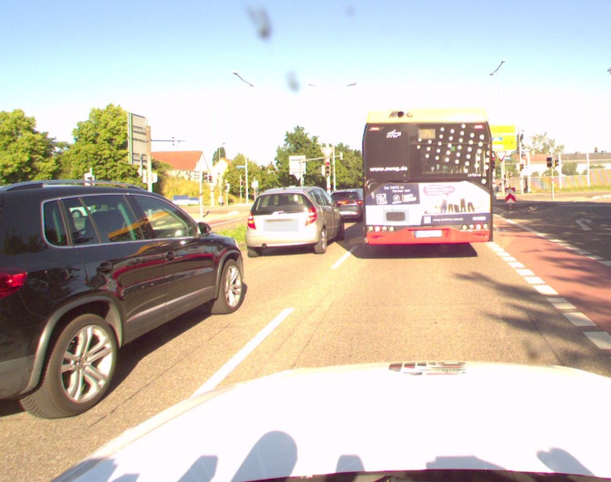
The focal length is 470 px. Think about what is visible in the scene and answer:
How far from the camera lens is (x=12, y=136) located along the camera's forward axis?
64.2m

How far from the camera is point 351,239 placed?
45.5ft

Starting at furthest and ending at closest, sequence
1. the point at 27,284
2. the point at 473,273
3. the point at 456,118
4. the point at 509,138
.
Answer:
the point at 509,138, the point at 456,118, the point at 473,273, the point at 27,284

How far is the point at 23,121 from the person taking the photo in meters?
65.1

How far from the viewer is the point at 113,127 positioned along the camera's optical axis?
61811mm

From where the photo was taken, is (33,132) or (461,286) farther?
(33,132)

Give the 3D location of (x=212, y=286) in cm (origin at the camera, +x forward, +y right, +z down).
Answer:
(600, -98, 49)

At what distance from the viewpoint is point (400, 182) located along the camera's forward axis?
9039 mm

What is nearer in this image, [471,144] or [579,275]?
[579,275]

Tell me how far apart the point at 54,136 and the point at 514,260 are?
8039 cm

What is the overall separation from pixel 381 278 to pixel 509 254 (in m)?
3.44

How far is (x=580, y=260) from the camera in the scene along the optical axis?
26.8ft

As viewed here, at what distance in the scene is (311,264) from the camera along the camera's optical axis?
980 cm

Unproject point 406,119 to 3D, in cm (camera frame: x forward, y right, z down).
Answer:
(880, 199, -230)

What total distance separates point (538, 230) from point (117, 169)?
57088 mm

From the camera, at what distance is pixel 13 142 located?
210 feet

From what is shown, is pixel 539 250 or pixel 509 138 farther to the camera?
pixel 509 138

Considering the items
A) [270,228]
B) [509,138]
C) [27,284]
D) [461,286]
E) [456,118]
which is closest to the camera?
[27,284]

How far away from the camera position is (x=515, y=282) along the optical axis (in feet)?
22.3

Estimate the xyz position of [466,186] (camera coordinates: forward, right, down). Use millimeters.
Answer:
(8682, 3137, -1014)

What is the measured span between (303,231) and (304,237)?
5.9 inches

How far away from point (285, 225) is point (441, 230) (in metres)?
3.75

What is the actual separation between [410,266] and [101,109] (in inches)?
2443
